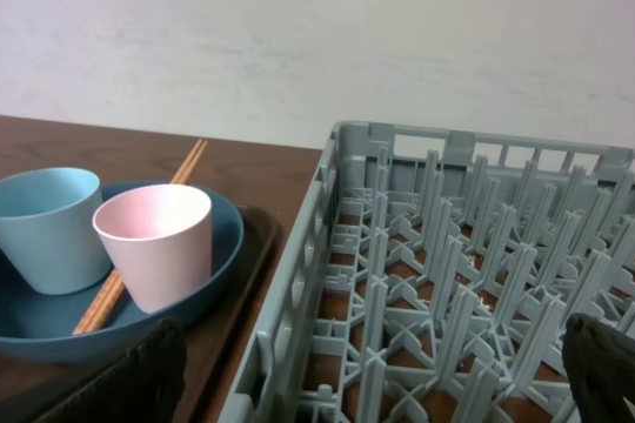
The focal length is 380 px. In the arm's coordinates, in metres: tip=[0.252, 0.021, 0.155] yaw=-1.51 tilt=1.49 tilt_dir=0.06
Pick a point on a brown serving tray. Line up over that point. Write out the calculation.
Brown serving tray: at (20, 375)
Spot straight below the gripper: below the image
Gap right in the image ≈ -0.221 m
Gap up in the image ≈ 0.097 m
Image right, in the arm's axes = (cos(yaw), sin(yaw)) = (cos(-1.51), sin(-1.51)) = (0.061, -0.998)
Image up, in the arm's axes = (-sin(yaw), cos(yaw)) = (0.998, 0.061)
Move = gap right × image right + gap up × image up = -0.221 × (0.061, -0.998) + 0.097 × (0.998, 0.061) = (0.083, 0.226) m
New position = tip + move = (0.252, 0.021) + (0.083, 0.226) = (0.335, 0.247) m
Distance to move = √(0.083² + 0.226²) = 0.241 m
Lined up before moving (within 0.02 m)? 0.241 ≥ 0.02, so no
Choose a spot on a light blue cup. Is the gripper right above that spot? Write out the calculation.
Light blue cup: at (46, 199)
Spot straight below the gripper: below the image
Gap right in the image ≈ -0.254 m
Gap up in the image ≈ 0.201 m
Image right, in the arm's axes = (cos(yaw), sin(yaw)) = (cos(-1.51), sin(-1.51)) = (0.061, -0.998)
Image up, in the arm's axes = (-sin(yaw), cos(yaw)) = (0.998, 0.061)
Move = gap right × image right + gap up × image up = -0.254 × (0.061, -0.998) + 0.201 × (0.998, 0.061) = (0.185, 0.266) m
New position = tip + move = (0.252, 0.021) + (0.185, 0.266) = (0.437, 0.287) m
Distance to move = √(0.185² + 0.266²) = 0.324 m
Lined up (within 0.02 m)? 0.324 ≥ 0.02, so no
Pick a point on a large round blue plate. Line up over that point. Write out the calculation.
Large round blue plate: at (35, 317)
Spot straight below the gripper: below the image
Gap right in the image ≈ -0.243 m
Gap up in the image ≈ 0.141 m
Image right, in the arm's axes = (cos(yaw), sin(yaw)) = (cos(-1.51), sin(-1.51)) = (0.061, -0.998)
Image up, in the arm's axes = (-sin(yaw), cos(yaw)) = (0.998, 0.061)
Move = gap right × image right + gap up × image up = -0.243 × (0.061, -0.998) + 0.141 × (0.998, 0.061) = (0.126, 0.251) m
New position = tip + move = (0.252, 0.021) + (0.126, 0.251) = (0.378, 0.272) m
Distance to move = √(0.126² + 0.251²) = 0.281 m
Lined up before moving (within 0.02 m)? 0.281 ≥ 0.02, so no
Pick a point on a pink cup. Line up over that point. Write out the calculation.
Pink cup: at (153, 222)
Spot straight below the gripper: below the image
Gap right in the image ≈ -0.167 m
Gap up in the image ≈ 0.192 m
Image right, in the arm's axes = (cos(yaw), sin(yaw)) = (cos(-1.51), sin(-1.51)) = (0.061, -0.998)
Image up, in the arm's axes = (-sin(yaw), cos(yaw)) = (0.998, 0.061)
Move = gap right × image right + gap up × image up = -0.167 × (0.061, -0.998) + 0.192 × (0.998, 0.061) = (0.181, 0.178) m
New position = tip + move = (0.252, 0.021) + (0.181, 0.178) = (0.433, 0.199) m
Distance to move = √(0.181² + 0.178²) = 0.254 m
Lined up before moving (within 0.02 m)? 0.254 ≥ 0.02, so no
